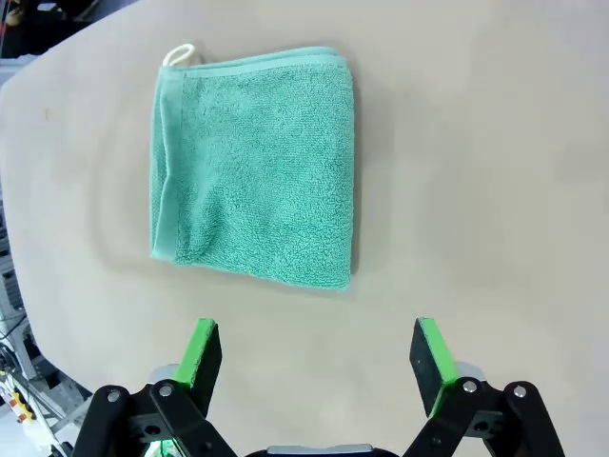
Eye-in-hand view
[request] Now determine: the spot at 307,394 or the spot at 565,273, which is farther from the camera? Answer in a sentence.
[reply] Of the pair the spot at 307,394 and the spot at 565,273, the one farther out is the spot at 307,394.
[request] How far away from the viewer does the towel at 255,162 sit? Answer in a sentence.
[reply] From where the picture was taken, the towel at 255,162 is about 27cm away.
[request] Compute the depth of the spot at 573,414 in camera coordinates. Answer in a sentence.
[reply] From the viewpoint of this photo, the spot at 573,414 is 22cm away.
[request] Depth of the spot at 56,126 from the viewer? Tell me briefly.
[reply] The camera is separated from the spot at 56,126 by 37cm.
